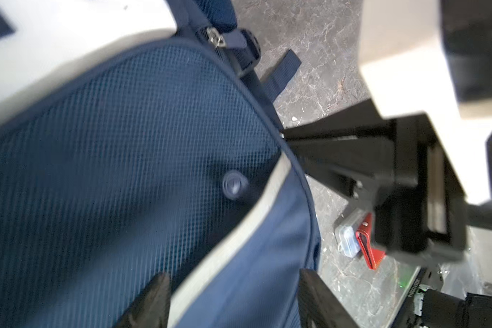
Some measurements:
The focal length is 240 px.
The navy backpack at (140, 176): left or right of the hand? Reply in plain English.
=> To bring the tool in line with the navy backpack, nudge it left.
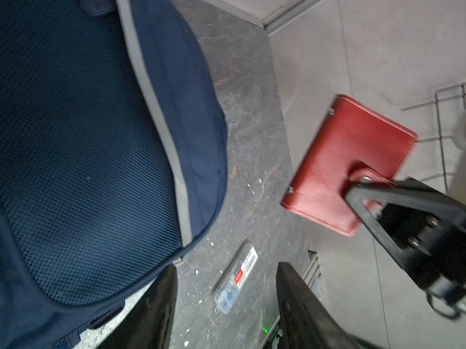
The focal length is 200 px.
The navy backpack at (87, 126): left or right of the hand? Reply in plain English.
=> To bring the tool in line with the navy backpack, nudge it left.
